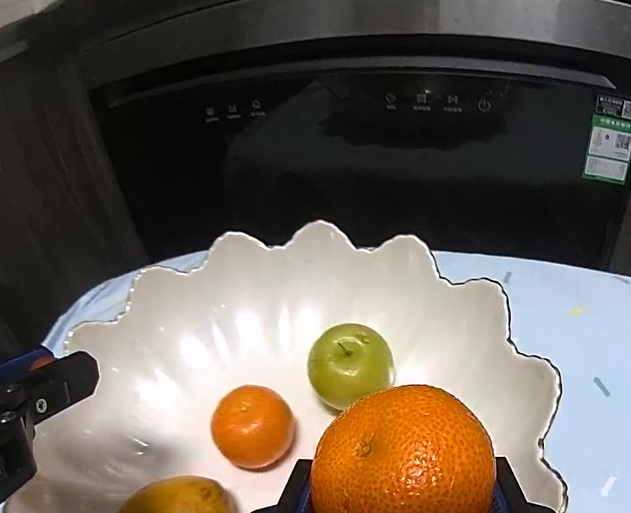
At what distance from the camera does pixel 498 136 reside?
369mm

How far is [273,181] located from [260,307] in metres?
0.22

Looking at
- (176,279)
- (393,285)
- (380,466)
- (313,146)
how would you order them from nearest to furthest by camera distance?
(380,466) → (393,285) → (176,279) → (313,146)

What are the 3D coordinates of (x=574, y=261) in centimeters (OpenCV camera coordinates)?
(27.0, -0.5, 41.3)

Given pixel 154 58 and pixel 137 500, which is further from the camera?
pixel 154 58

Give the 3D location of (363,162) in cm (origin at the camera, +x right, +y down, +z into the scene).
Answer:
(4.5, -9.4, 43.4)

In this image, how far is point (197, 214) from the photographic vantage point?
54.2 cm

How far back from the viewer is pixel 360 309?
0.28m

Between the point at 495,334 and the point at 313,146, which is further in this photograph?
the point at 313,146

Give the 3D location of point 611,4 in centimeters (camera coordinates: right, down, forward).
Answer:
(21.5, -22.1, 25.8)

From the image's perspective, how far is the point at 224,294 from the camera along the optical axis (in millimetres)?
296

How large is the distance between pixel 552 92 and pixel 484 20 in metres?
0.09

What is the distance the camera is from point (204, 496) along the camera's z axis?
185 millimetres

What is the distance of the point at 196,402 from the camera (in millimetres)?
269

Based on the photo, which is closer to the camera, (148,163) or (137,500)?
(137,500)

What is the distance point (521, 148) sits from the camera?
0.37 m

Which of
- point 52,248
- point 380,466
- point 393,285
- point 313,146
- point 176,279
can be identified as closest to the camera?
point 380,466

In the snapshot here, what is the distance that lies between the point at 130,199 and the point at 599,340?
21.74 inches

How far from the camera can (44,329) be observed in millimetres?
480

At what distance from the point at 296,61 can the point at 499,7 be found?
0.604 ft

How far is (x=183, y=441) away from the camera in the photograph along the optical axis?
248 mm

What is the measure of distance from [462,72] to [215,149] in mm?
267

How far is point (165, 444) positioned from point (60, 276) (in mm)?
368
